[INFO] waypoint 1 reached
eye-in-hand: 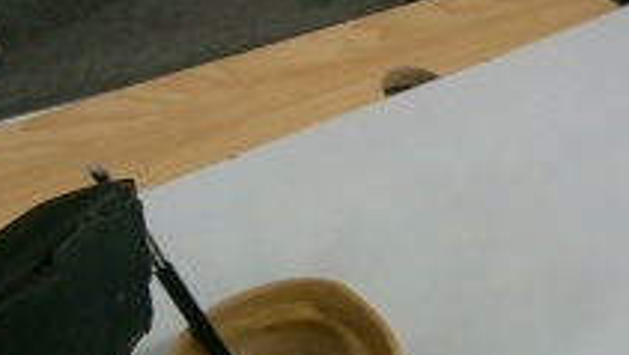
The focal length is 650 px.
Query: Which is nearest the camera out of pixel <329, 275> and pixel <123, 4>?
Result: The nearer one is pixel <329, 275>.
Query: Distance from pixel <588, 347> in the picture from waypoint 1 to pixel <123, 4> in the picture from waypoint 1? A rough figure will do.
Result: The distance is about 135 cm.
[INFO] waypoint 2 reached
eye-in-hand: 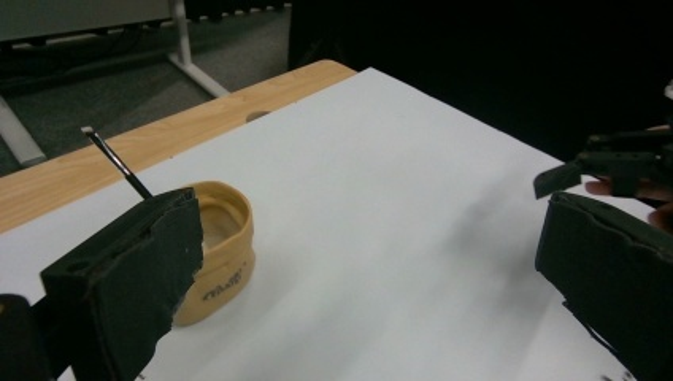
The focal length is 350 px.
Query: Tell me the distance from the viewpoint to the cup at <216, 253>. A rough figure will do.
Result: I'd say 22 cm.
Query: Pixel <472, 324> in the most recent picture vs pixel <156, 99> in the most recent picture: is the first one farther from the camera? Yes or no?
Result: no
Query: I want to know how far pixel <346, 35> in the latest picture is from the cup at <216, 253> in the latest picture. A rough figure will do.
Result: I'd say 148 cm.
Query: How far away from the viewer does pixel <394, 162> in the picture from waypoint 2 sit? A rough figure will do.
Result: 44 cm.
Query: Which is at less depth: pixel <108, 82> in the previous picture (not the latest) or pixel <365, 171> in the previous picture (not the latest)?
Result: Going with pixel <365, 171> in the previous picture (not the latest).
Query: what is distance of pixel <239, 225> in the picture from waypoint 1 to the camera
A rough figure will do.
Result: That's 34 cm.
